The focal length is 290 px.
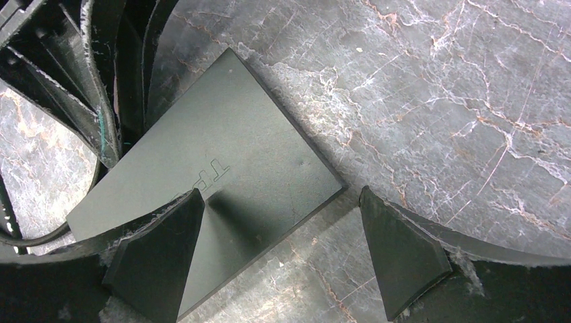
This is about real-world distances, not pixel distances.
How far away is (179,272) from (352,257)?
8.7 cm

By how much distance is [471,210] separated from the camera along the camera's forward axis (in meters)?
0.138

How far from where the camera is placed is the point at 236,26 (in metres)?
0.191

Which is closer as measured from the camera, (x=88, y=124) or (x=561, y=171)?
(x=561, y=171)

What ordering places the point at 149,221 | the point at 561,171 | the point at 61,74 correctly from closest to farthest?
the point at 149,221, the point at 561,171, the point at 61,74

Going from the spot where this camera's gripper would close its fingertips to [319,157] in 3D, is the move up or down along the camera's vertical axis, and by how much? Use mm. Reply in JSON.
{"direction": "up", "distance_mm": 19}

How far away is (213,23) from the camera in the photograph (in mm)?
197

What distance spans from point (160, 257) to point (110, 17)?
11.2 cm

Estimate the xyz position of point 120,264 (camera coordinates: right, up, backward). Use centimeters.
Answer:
(-4.2, -2.6, -7.5)

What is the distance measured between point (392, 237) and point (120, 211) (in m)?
0.158

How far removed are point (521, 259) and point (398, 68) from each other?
116 mm

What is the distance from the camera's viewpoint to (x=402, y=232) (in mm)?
98

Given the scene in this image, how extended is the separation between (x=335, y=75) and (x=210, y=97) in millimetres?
72

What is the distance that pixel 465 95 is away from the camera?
0.467ft

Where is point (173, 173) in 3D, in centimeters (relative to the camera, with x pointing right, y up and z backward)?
(-6.4, -0.6, -16.7)

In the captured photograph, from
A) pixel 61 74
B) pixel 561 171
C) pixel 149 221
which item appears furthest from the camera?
pixel 61 74

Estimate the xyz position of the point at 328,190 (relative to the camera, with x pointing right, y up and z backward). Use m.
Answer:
(0.021, -0.013, -0.138)

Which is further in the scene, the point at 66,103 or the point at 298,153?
the point at 66,103

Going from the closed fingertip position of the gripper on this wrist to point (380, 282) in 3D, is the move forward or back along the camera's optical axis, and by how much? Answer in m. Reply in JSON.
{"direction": "back", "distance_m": 0.029}

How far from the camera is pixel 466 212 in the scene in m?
0.138

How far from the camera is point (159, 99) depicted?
20.7 centimetres

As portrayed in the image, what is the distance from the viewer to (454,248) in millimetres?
74

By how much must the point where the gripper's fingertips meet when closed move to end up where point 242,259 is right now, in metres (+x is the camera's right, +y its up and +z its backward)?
(-0.020, -0.033, -0.001)

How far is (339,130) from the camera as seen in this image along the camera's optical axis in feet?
0.532

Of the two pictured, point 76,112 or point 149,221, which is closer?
point 149,221

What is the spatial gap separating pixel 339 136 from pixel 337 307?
0.302ft

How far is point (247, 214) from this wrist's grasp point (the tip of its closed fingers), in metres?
0.020
